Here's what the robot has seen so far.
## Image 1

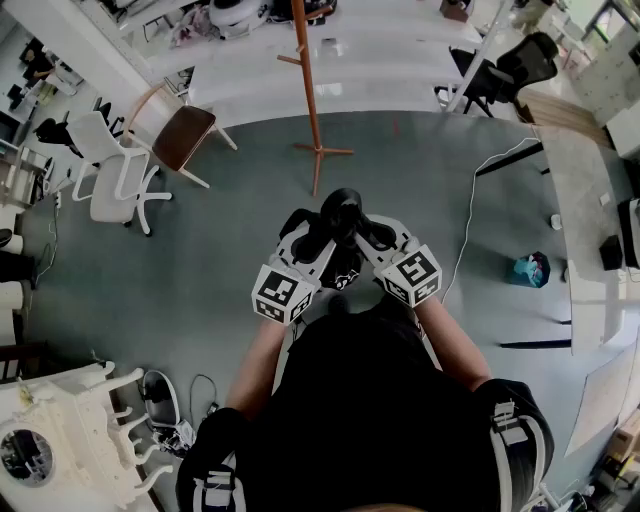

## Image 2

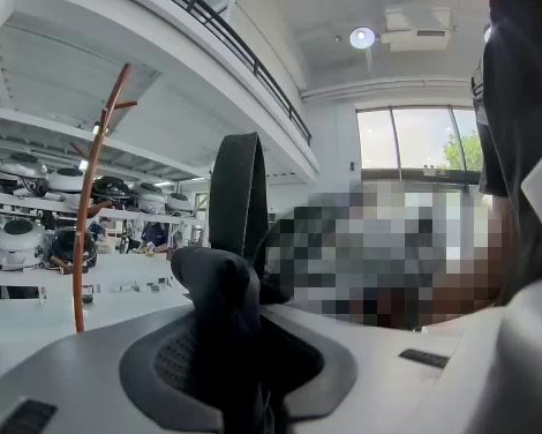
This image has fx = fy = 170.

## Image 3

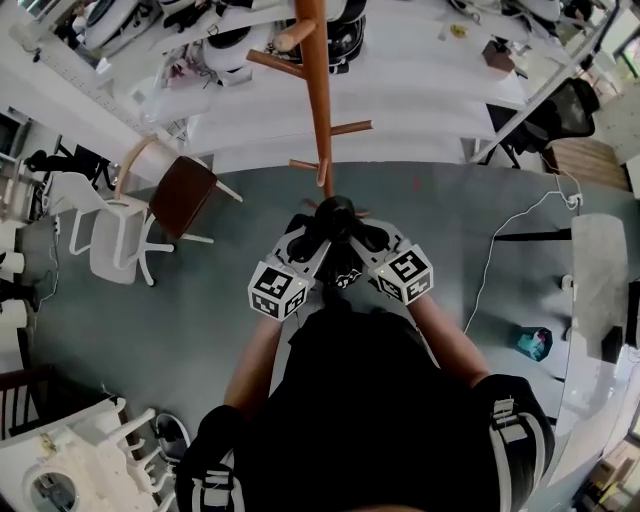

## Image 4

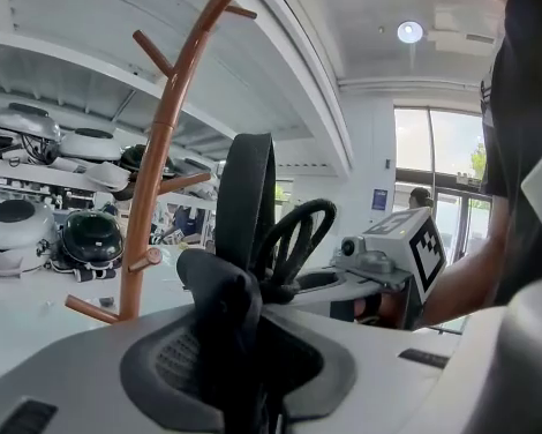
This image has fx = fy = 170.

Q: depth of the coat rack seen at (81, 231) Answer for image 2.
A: 0.38 m.
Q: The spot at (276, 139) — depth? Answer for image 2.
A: The depth is 2.55 m.
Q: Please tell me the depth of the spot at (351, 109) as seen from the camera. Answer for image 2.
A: Approximately 4.63 m.
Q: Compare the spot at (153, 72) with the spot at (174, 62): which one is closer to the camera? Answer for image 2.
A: That would be the spot at (174, 62).
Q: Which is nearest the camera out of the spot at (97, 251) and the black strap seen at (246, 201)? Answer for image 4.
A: Looks like the black strap seen at (246, 201).
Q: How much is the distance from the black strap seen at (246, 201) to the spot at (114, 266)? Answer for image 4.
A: That's roughly 0.91 m.
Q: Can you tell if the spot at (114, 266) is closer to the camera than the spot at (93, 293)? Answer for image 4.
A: no
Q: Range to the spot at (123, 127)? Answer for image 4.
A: Around 0.87 m.
